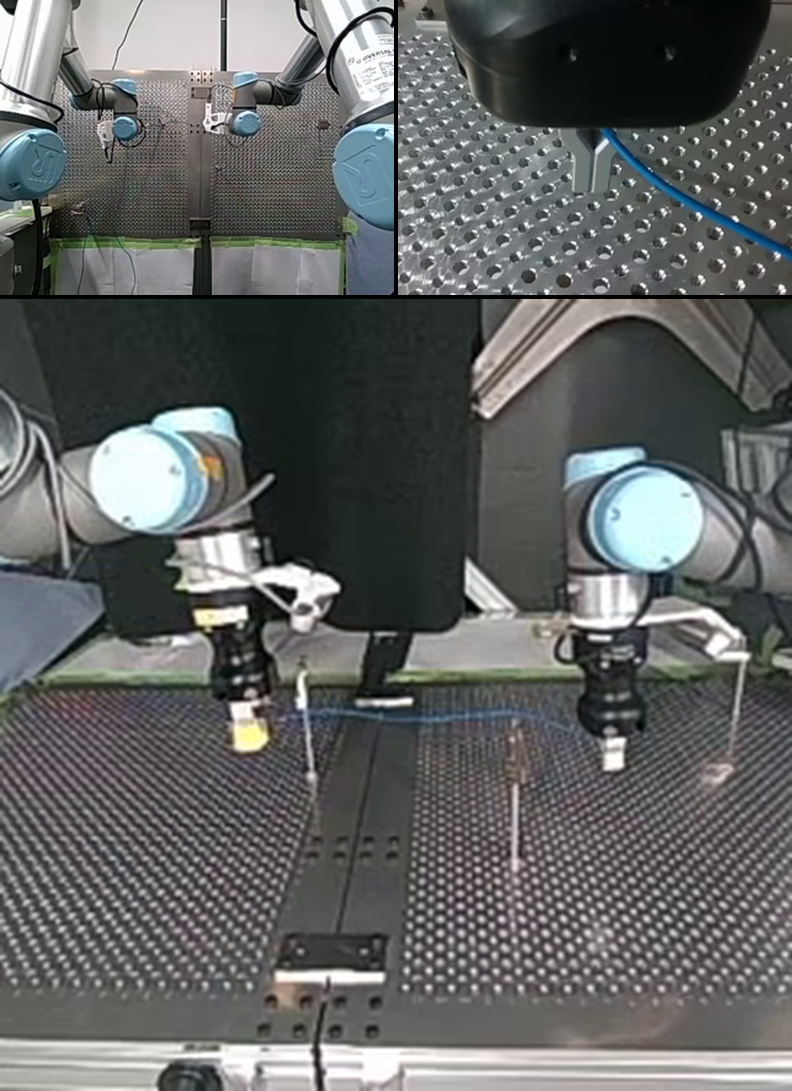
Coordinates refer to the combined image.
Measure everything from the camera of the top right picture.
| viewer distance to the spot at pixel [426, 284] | 23.9 centimeters |
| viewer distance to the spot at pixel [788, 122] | 31.2 centimeters |
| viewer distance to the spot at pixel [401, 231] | 26.1 centimeters |
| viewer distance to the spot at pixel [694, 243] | 25.4 centimeters |
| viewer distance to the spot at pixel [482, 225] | 26.3 centimeters |
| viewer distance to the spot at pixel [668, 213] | 26.6 centimeters |
